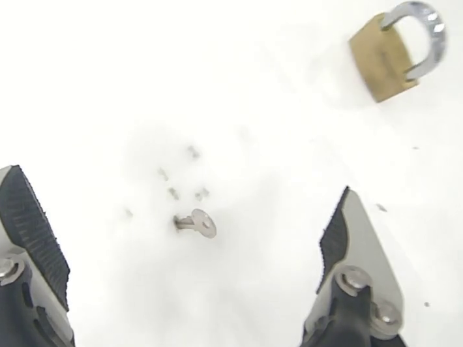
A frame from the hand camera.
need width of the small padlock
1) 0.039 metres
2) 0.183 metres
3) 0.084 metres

1)

